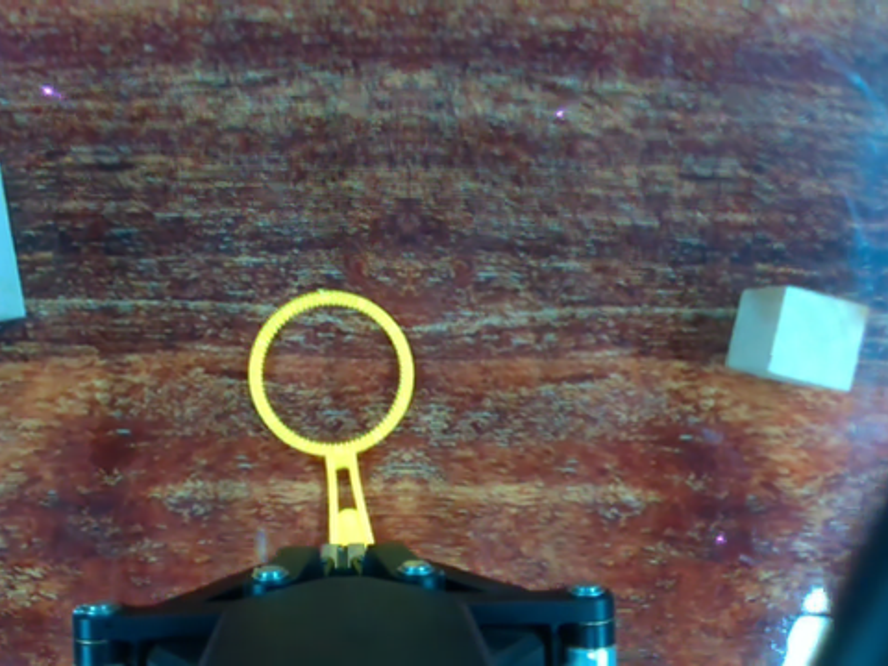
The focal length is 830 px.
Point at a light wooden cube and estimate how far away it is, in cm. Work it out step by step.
Position in the image: (800, 326)
Opposite edges: (787, 382), (807, 291)
Size in the image = sqrt((807 - 787)^2 + (382 - 291)^2) = 93 px
Actual size ≈ 3.1 cm
Depth = focal length * actual size / size in the image = 830 * 3.1 / 93 = 27.7 cm
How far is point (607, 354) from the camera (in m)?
0.310
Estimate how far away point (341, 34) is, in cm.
30.3
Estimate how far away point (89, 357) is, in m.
0.304
